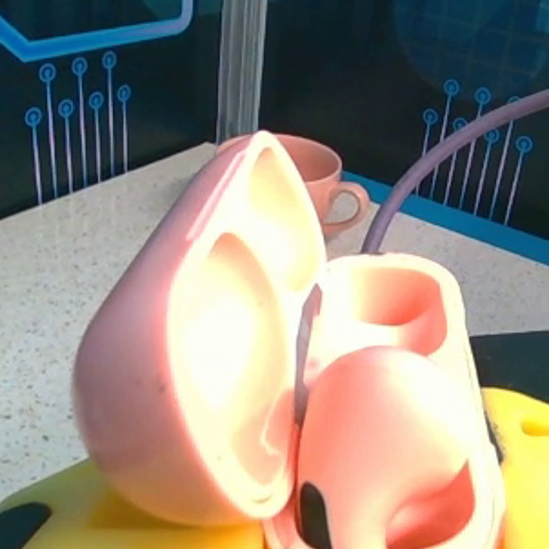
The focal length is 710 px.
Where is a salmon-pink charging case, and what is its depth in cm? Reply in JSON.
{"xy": [189, 360], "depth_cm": 5.3}
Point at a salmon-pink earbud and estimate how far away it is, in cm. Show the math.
Location: (388, 429)
Endpoints: (301, 438), (462, 470)
Size in the image = sqrt((462 - 301)^2 + (470 - 438)^2) = 164 px
Physical size ≈ 1.5 cm
Depth = focal length * physical size / size in the image = 710 * 1.5 / 164 = 6.5 cm
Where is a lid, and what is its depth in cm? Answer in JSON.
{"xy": [206, 300], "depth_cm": 6.6}
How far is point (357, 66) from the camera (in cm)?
82.1
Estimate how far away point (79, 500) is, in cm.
6.4
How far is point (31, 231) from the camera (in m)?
0.64
